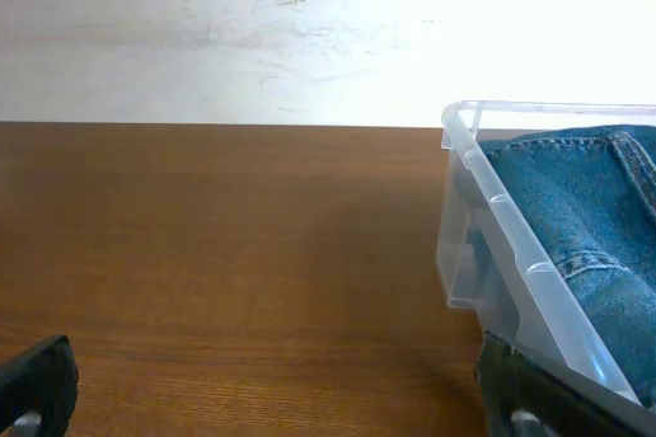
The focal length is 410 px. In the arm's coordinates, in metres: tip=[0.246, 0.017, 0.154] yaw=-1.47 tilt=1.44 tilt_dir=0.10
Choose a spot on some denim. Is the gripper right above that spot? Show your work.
Denim: at (593, 181)
Going straight down, the gripper lands: below the image
Gap right in the image ≈ 0.208 m
Gap up in the image ≈ 0.176 m
Image right, in the arm's axes = (cos(yaw), sin(yaw)) = (cos(-1.47), sin(-1.47)) = (0.101, -0.995)
Image up, in the arm's axes = (-sin(yaw), cos(yaw)) = (0.995, 0.101)
Move = gap right × image right + gap up × image up = 0.208 × (0.101, -0.995) + 0.176 × (0.995, 0.101) = (0.196, -0.189) m
Target = tip + move = (0.246, 0.017) + (0.196, -0.189) = (0.442, -0.172) m
Distance to move = √(0.196² + (-0.189)²) = 0.272 m
Lined up (within 0.02 m)? 0.272 ≥ 0.02, so no
